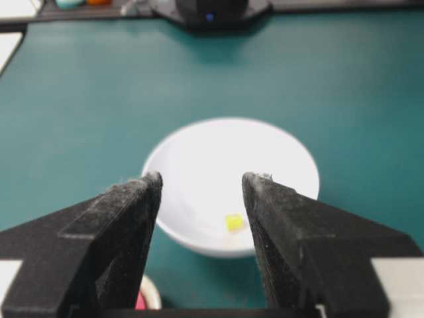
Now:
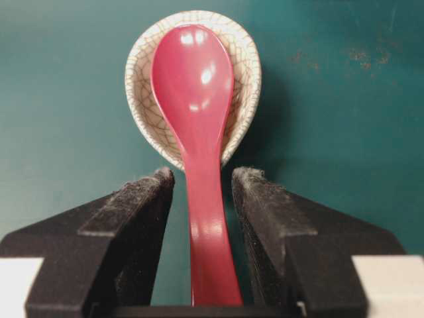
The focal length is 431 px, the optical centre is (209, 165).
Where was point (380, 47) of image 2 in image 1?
[246, 289]
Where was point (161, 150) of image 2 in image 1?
out of view
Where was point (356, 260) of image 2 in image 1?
on the gripper
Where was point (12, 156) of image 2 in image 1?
out of view
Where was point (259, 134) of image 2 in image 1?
out of view
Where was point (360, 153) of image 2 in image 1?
out of view
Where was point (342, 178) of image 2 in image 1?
out of view
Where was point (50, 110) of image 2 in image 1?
out of view
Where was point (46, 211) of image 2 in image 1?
out of view
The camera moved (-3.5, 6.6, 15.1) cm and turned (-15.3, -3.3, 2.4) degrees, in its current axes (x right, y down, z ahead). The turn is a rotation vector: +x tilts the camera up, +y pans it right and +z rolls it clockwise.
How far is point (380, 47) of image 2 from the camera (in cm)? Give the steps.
Same point in image 1: (246, 289)
Lens distortion: small
Without the rotation = (246, 289) rotated by (15.3, 3.3, -2.4) degrees = (272, 169)
Parallax in y = 169 − 47 = 122 px
Pixels from centre = 169 − 165 = 4 px
Depth = (focal length × move down − pixels from centre × move ahead) / parallax = (431 × 6.6 − 4 × 15.1) / 122 = (2844.6 − 60.4) / 122 = 2784.2 / 122 = 22.8 cm
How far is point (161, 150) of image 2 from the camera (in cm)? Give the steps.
Same point in image 1: out of view, so can't triangulate
Depth by eye ≈ 18.1 cm
